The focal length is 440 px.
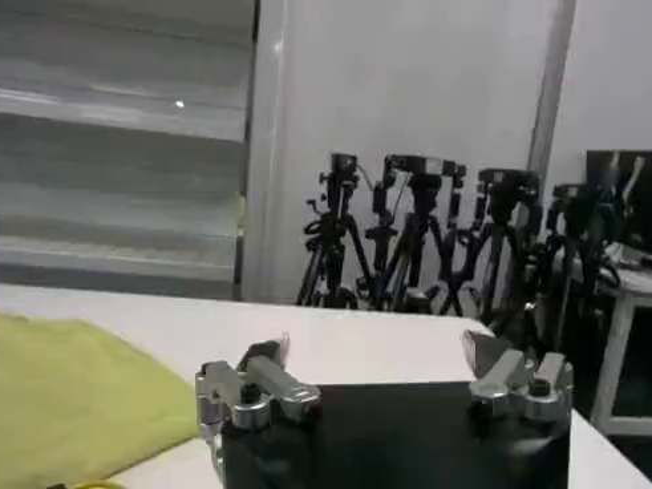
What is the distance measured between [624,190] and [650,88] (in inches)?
23.68

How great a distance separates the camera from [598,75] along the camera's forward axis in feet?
5.561

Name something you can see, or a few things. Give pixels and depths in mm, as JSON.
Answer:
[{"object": "table", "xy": [365, 339], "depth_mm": 625}, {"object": "T-shirt", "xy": [48, 391], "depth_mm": 428}, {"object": "tripods", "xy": [424, 202], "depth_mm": 1330}]

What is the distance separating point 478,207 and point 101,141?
1.263 m

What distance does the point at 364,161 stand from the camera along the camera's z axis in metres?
1.713

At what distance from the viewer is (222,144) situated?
1.489 meters

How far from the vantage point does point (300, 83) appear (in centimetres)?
165.0

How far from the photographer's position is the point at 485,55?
167.3 centimetres

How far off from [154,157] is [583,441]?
1431 mm

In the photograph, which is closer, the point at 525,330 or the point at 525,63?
the point at 525,330

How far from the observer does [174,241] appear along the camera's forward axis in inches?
54.83

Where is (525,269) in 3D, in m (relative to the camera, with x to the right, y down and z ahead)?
(0.602, 0.074, 1.274)

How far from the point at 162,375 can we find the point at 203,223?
3.673 feet

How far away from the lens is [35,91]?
4.844ft

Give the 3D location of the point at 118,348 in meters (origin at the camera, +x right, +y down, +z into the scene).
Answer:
(-0.228, 0.116, 0.509)

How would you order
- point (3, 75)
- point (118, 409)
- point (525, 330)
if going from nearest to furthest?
point (118, 409)
point (525, 330)
point (3, 75)

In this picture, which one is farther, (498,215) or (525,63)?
(525,63)

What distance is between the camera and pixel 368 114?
1687 millimetres
